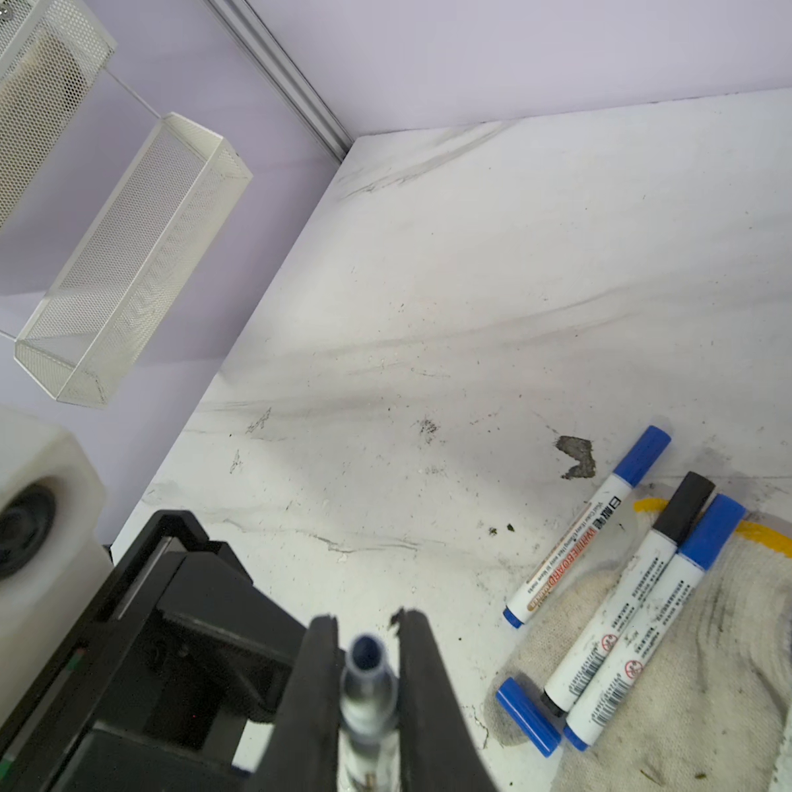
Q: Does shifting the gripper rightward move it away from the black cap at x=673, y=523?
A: no
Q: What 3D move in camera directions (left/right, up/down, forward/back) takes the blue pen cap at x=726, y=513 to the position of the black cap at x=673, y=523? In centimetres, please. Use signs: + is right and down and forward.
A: [-1.9, 0.8, 1.0]
